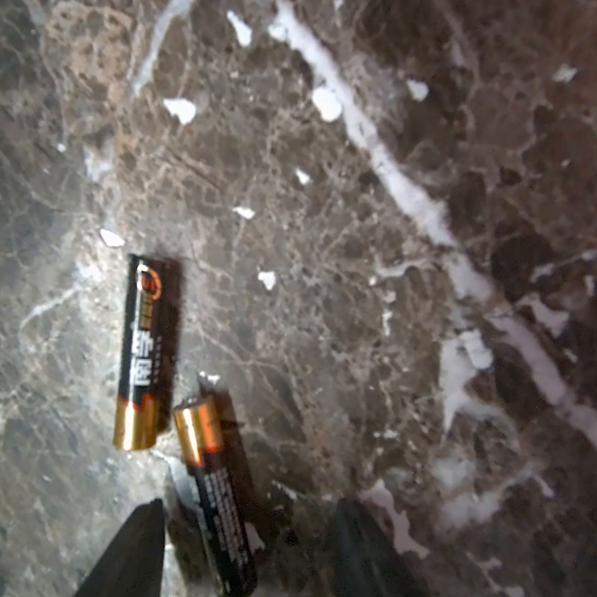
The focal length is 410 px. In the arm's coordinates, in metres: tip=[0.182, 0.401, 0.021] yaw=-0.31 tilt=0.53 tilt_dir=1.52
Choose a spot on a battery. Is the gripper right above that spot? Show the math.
Battery: pixel (196, 416)
Going straight down, the gripper lands at: (241, 525)
Offset right in the image ≈ -0.010 m
Offset up in the image ≈ 0.024 m
Image right, in the arm's axes = (cos(yaw), sin(yaw)) = (cos(-0.31), sin(-0.31)) = (0.952, -0.305)
Image up, in the arm's axes = (-sin(yaw), cos(yaw)) = (0.305, 0.952)
Move = offset right × image right + offset up × image up = -0.010 × (0.952, -0.305) + 0.024 × (0.305, 0.952) = (-0.002, 0.026) m
Goal = tip + move = (0.182, 0.401) + (-0.002, 0.026) = (0.180, 0.427) m
Length of the move = √((-0.002)² + 0.026²) = 0.026 m
Lined up (within 0.02 m)? 0.026 ≥ 0.02, so no
